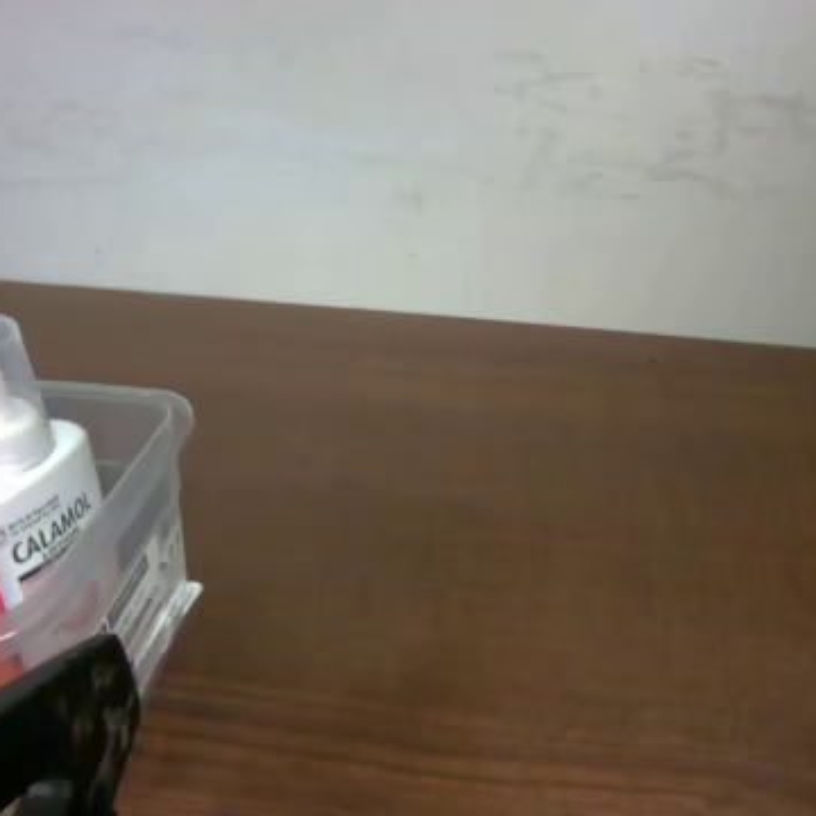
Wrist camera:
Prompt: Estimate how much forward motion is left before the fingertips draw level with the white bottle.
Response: 12.8 centimetres along the approach axis.

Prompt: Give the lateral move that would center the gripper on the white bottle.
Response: About 14.6 centimetres to the left.

